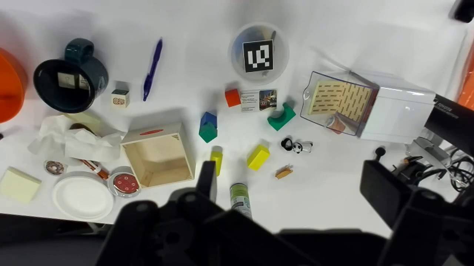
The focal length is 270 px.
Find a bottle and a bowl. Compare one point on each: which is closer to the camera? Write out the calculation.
Bottle: at (240, 198), depth ≈ 67.5 cm
Bowl: at (10, 87), depth ≈ 57.5 cm
Depths: 57.5 < 67.5
Closer to the camera: bowl
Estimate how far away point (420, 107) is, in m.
0.525
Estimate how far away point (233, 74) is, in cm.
61.1
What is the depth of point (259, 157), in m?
0.674
